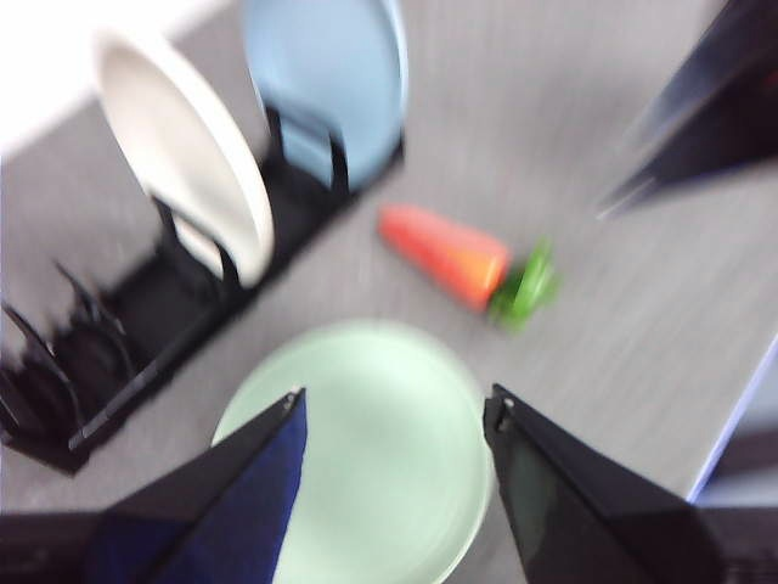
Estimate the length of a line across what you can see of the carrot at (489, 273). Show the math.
True size: about 15.2 cm
Endpoints: (389, 244), (552, 292)
Size in pixels = sqrt((552 - 389)^2 + (292 - 244)^2) = 170 px
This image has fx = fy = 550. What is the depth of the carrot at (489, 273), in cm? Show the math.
Distance from the camera = focal length * true size / size in pixels = 550 * 15.2 / 170 = 49.2 cm
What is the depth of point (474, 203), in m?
0.51
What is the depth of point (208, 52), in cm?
69.9
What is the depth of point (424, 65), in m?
0.63
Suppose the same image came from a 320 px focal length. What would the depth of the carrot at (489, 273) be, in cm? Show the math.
Distance from the camera = focal length * true size / size in pixels = 320 * 15.2 / 170 = 28.6 cm
